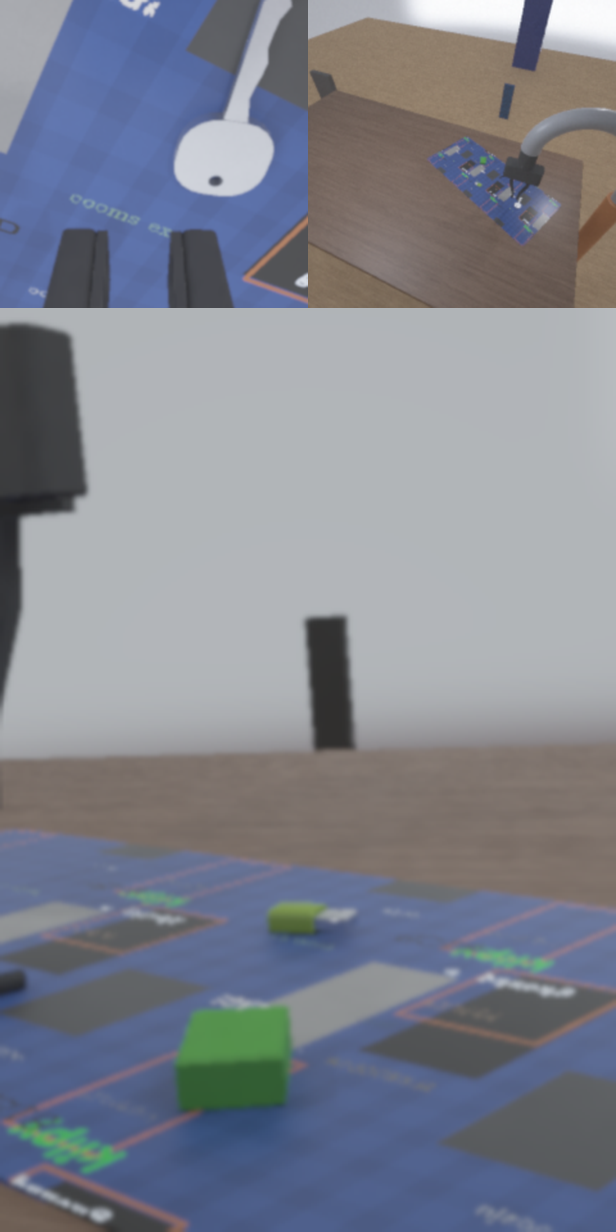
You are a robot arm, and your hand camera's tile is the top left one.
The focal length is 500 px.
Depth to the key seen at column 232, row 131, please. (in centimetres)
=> roughly 12.2 centimetres
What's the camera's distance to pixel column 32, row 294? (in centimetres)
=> roughly 16.7 centimetres
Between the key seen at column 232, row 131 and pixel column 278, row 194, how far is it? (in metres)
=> roughly 0.029 metres
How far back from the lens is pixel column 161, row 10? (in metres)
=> roughly 0.107 metres
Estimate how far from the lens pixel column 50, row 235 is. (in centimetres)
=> roughly 14.9 centimetres
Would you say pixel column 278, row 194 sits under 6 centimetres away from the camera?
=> no
